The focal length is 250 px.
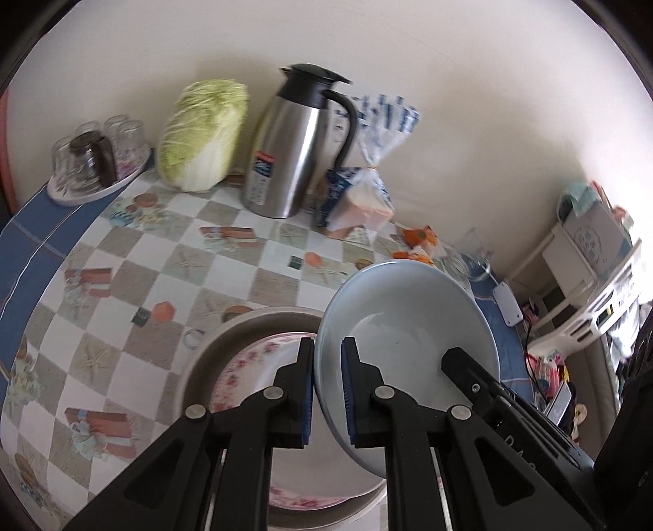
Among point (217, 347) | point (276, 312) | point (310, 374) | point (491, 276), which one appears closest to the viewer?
point (310, 374)

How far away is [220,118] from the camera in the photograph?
0.969 feet

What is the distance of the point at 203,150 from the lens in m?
0.33

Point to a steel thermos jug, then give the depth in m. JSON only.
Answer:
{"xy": [286, 155], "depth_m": 0.362}

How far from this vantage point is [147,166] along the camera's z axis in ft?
1.34

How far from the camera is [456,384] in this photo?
5.13 inches

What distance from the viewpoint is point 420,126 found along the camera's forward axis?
421mm

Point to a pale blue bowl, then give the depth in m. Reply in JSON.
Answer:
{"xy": [408, 327], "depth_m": 0.156}

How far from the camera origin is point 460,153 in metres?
0.45

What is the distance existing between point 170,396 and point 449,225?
0.69 meters

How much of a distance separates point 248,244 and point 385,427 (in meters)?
0.36

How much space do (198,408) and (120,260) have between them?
1.110 feet

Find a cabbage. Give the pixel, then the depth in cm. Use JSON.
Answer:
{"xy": [200, 135], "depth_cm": 30.3}

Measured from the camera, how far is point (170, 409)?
0.671 ft

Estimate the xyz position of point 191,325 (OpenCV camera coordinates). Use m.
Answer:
(-0.165, 0.055, 0.273)

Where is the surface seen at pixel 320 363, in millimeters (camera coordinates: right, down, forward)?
(-2, 36, 104)

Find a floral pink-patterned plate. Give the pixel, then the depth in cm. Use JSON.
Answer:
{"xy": [253, 360], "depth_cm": 22.9}

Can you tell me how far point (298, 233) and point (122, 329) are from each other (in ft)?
1.08

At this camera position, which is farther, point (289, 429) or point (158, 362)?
point (158, 362)

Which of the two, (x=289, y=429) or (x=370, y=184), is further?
(x=370, y=184)

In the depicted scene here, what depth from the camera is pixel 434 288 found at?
14.7 cm

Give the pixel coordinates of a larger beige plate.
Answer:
[290, 357]
